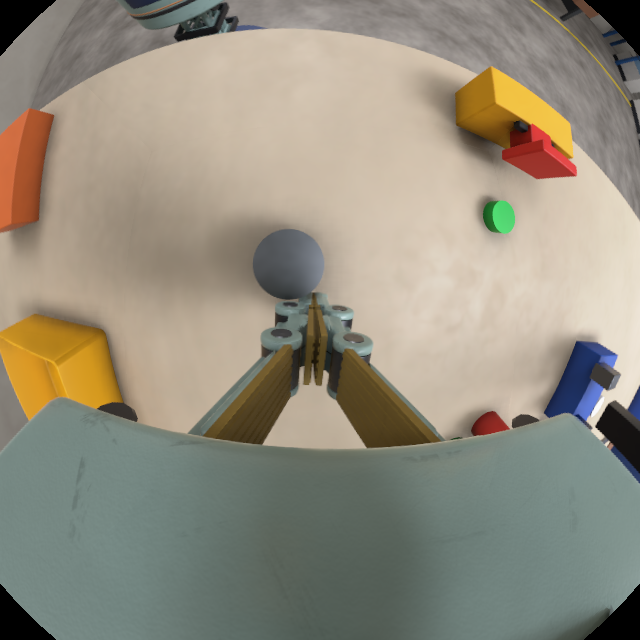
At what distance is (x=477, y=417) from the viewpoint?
0.331 meters

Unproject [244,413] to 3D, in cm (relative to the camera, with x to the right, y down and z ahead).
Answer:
(-2.4, 2.9, 7.2)

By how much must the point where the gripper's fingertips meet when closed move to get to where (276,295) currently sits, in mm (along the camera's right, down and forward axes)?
(-26, -16, -17)

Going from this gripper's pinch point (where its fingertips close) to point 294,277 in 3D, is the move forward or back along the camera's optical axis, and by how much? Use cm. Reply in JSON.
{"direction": "back", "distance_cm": 2.1}

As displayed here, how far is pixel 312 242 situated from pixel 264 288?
0.049 m

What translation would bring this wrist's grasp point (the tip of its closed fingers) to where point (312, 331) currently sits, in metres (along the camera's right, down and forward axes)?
(0.002, 0.008, -0.068)

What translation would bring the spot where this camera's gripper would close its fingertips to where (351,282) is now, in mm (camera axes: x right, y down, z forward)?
(38, -36, 48)

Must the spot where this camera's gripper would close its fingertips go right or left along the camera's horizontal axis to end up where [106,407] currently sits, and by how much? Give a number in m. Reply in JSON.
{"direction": "left", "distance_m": 0.036}

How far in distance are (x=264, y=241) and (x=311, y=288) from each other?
0.048m

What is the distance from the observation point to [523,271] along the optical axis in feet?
0.818

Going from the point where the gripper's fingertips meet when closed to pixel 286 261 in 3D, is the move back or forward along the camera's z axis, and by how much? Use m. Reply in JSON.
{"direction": "back", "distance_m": 0.026}

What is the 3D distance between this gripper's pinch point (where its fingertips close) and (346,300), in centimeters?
6.6

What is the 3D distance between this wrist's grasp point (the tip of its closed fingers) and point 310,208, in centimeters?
10.6

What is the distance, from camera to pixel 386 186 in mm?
215

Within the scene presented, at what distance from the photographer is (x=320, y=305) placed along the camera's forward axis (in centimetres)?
17.9

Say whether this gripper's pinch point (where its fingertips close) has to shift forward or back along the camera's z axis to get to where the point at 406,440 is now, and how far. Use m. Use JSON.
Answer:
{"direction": "back", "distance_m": 0.129}

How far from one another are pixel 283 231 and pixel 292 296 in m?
0.048

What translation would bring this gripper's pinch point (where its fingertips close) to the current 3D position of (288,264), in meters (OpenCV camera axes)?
(-0.016, -0.038, -0.025)

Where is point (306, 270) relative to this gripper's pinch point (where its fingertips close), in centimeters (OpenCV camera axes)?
(-0.4, -3.4, -2.3)

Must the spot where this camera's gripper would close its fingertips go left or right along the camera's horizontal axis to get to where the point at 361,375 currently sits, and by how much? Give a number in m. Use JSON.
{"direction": "right", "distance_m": 0.023}
